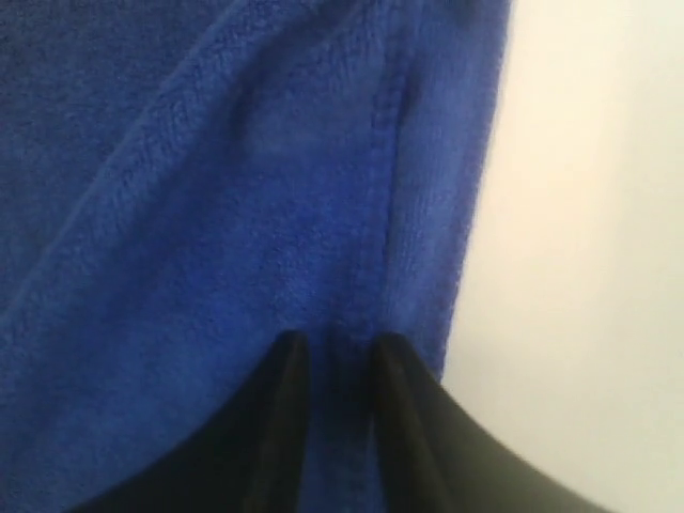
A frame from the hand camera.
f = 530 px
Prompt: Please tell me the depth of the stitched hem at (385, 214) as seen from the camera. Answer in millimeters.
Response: 121 millimeters

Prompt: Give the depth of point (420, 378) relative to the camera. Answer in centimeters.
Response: 9.4 centimeters

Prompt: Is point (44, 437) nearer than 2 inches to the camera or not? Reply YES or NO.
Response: NO

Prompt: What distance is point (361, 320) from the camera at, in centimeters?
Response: 12.1 centimeters

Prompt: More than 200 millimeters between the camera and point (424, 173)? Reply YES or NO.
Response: NO

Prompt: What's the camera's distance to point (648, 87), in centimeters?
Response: 12.1 centimeters

